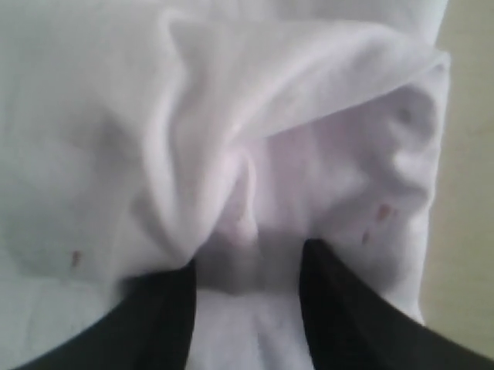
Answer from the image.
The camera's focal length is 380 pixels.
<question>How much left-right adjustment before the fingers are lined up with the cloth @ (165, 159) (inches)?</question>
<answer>left by 0.9 inches</answer>
